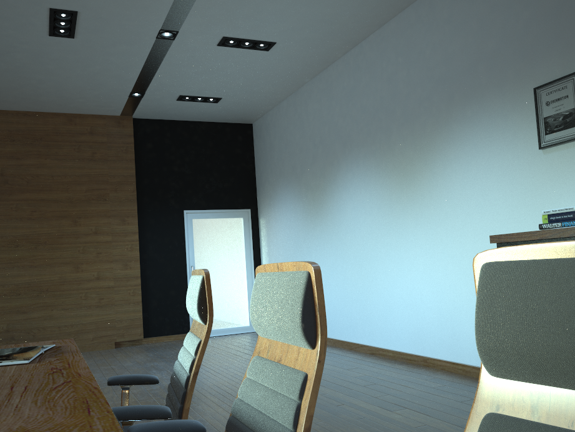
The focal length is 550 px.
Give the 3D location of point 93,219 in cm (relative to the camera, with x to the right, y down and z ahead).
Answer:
(-304, 6, 865)

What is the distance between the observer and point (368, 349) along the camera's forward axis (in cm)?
660

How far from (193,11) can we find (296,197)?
348 centimetres

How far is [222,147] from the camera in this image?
9767 mm

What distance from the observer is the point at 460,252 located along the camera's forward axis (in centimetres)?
517

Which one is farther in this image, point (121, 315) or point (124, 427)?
point (121, 315)

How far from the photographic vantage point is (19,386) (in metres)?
1.68

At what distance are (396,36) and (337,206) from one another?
88.7 inches

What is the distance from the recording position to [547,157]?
429 cm

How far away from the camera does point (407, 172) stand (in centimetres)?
589

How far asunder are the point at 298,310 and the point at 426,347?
185 inches

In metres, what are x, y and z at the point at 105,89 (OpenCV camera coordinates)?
(-2.52, -1.75, 7.72)

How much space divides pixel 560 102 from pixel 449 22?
5.16 feet

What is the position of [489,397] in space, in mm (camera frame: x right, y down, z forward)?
(325, 292, 884)

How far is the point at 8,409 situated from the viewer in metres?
1.37

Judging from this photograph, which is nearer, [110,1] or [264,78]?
[110,1]

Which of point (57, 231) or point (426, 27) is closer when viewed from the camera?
point (426, 27)

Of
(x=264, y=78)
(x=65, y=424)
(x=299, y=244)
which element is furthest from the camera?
(x=299, y=244)

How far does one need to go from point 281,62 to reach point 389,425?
489 centimetres

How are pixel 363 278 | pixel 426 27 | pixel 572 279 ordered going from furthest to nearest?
pixel 363 278, pixel 426 27, pixel 572 279

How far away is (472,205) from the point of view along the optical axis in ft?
16.5

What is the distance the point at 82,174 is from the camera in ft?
28.4

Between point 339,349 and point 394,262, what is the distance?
1642 millimetres
